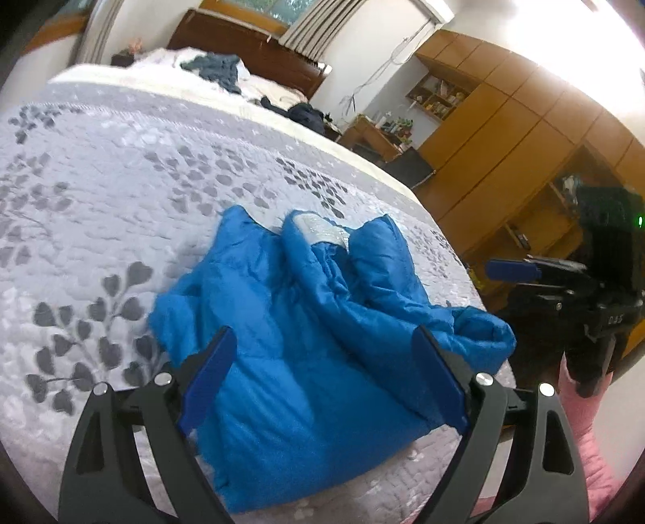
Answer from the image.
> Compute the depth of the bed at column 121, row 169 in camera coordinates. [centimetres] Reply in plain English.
Seen from the camera, the bed at column 121, row 169 lies at a depth of 21.6 centimetres.
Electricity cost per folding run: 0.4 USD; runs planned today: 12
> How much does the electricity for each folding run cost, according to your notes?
0.4 USD
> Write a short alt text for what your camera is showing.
A robotic gripper reaches towards a crumpled puffy garment lying on a bed in a bedroom.
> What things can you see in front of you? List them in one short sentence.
I can see a bed with a patterned cover, a bunched-up padded garment, wooden cabinets, a window with a curtain, a small wall shelf and gripper jaws.
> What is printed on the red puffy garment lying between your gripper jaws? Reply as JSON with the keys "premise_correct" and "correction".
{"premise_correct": false, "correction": "The puffy garment is blue, not red, and no print can be seen on it."}
